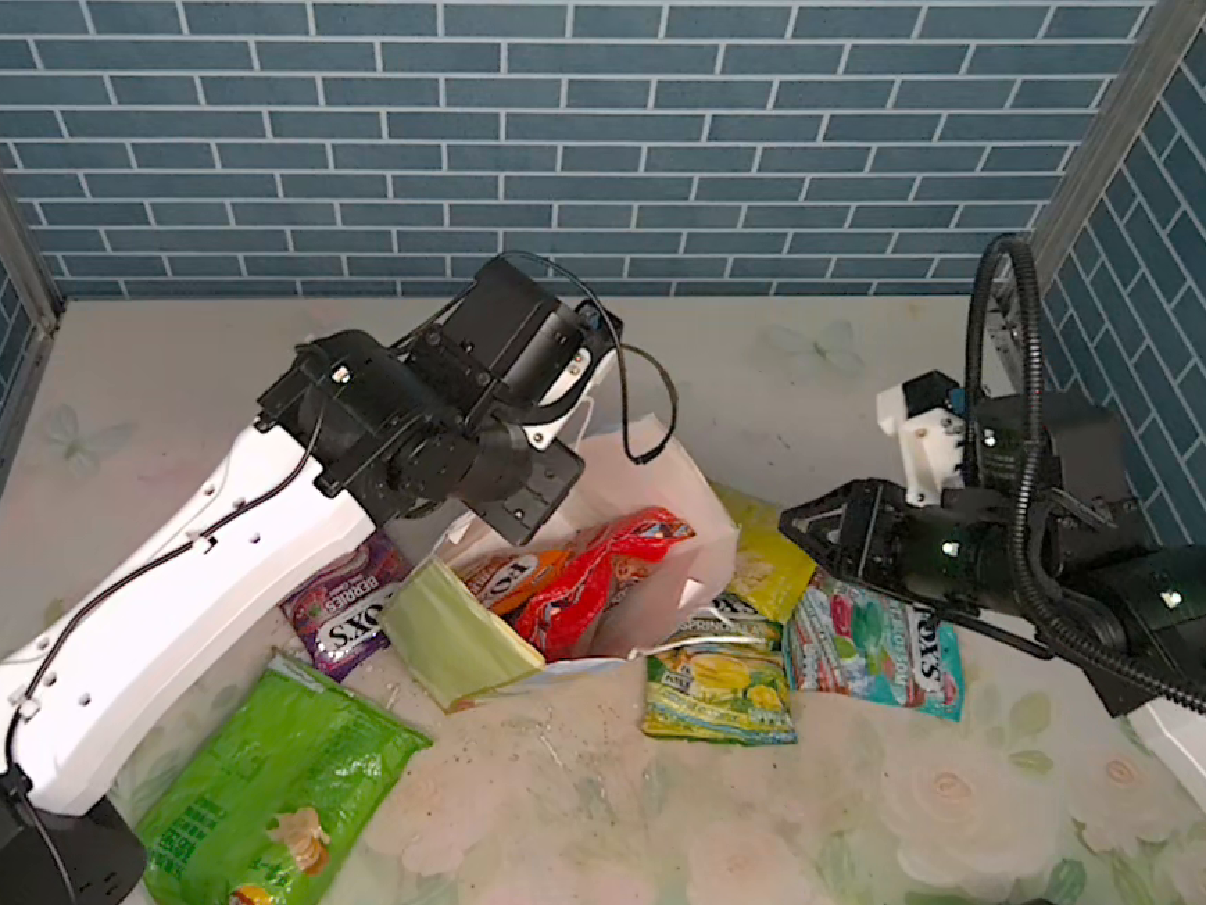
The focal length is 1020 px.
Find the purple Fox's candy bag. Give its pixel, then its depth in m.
(340, 616), 0.943 m
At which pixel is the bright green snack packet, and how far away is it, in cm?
(278, 801), 82.5 cm
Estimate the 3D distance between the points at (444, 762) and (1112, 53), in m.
0.95
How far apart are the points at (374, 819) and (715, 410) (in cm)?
55.9
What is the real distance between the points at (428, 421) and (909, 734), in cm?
66.3
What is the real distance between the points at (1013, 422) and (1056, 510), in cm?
5.0
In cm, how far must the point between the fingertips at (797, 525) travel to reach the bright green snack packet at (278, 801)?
46.6
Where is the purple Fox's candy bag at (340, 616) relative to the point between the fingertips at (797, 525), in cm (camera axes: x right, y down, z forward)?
-35.8, 11.2, 21.4
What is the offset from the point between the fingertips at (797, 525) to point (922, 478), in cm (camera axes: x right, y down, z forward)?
5.6, -4.0, -8.0
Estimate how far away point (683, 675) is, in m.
0.90
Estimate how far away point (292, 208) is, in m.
1.17
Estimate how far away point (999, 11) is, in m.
0.98
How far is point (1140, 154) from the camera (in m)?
1.06
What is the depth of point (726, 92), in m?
1.05
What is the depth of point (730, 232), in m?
1.20
